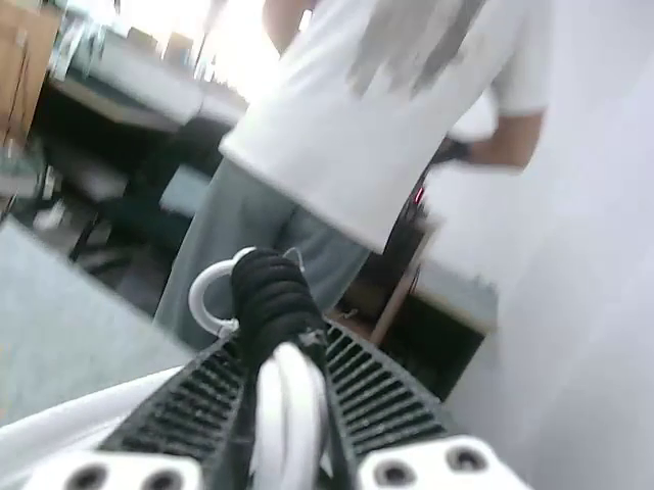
**Which is closer: the spot at pixel (427, 369), the spot at pixel (161, 37)?
a. the spot at pixel (161, 37) b. the spot at pixel (427, 369)**
b. the spot at pixel (427, 369)

**Is the spot at pixel (358, 196) nearer the camera than the spot at pixel (177, 98) is?
a. No b. Yes**
b. Yes

**Depth of the spot at pixel (428, 101) from the viewer?
a. 0.766 m b. 0.362 m**
a. 0.766 m

**Depth of the spot at pixel (175, 468) from the viewer?
a. 0.074 m b. 0.036 m c. 0.025 m d. 0.052 m**
a. 0.074 m

**Judge whether the spot at pixel (250, 166) lies more than 0.51 m away from the camera.
a. No b. Yes**
b. Yes

**What distance separates the spot at pixel (175, 468) from the spot at pixel (427, 369)?
a. 0.972 m b. 1.448 m**
b. 1.448 m

